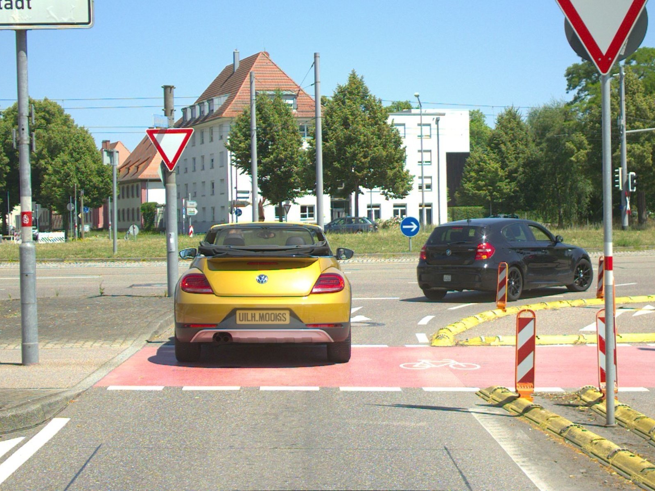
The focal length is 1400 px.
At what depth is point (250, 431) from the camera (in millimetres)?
9841

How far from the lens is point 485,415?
35.6ft

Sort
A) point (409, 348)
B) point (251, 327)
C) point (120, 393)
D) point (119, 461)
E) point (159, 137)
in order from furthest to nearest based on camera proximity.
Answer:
point (159, 137)
point (409, 348)
point (251, 327)
point (120, 393)
point (119, 461)

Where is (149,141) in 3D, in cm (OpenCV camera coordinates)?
(-308, -178, 2424)

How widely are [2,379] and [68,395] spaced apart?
5.86ft

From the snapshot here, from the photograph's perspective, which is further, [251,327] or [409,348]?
[409,348]

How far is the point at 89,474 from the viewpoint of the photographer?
27.0ft

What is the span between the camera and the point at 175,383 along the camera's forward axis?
12655 mm

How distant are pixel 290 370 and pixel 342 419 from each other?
3.33 meters

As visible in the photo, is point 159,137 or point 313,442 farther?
point 159,137

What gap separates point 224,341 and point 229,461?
4.76 meters

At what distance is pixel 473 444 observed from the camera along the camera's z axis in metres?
9.50

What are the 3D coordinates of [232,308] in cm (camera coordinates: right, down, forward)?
(-91, 59, 1336)

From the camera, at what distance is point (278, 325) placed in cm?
1336

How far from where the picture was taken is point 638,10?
987cm

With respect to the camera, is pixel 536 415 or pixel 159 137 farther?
pixel 159 137

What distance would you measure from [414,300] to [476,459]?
1618 cm

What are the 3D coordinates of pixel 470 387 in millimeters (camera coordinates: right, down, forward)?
(1281, 1263, 12572)

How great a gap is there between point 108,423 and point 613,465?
3681 millimetres

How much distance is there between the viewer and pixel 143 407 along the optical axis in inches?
440

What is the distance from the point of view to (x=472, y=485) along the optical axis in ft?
26.3

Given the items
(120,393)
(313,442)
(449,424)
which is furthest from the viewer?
(120,393)

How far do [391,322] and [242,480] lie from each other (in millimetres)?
11749
